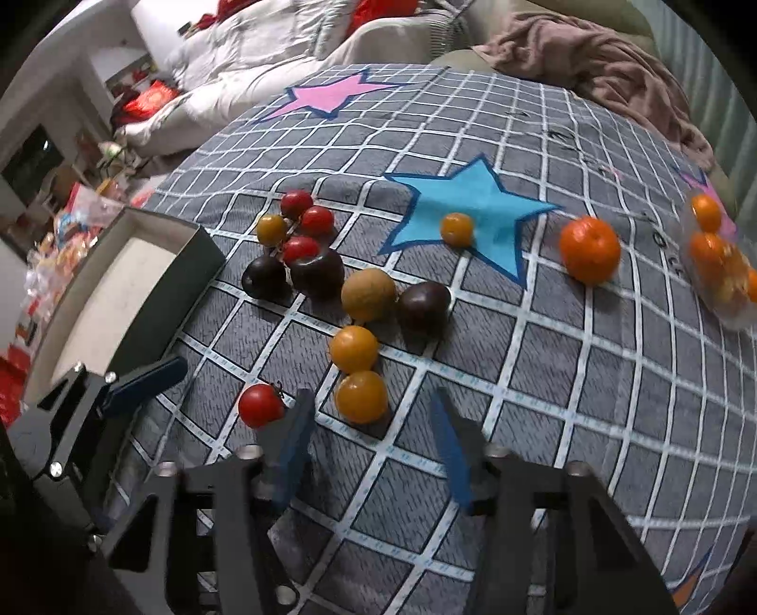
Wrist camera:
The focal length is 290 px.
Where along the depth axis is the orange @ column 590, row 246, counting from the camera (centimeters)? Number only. 11.7
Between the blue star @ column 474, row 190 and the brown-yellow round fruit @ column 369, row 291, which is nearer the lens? brown-yellow round fruit
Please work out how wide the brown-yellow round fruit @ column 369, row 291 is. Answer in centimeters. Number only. 2.6
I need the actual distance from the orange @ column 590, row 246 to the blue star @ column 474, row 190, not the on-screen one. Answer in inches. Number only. 3.6
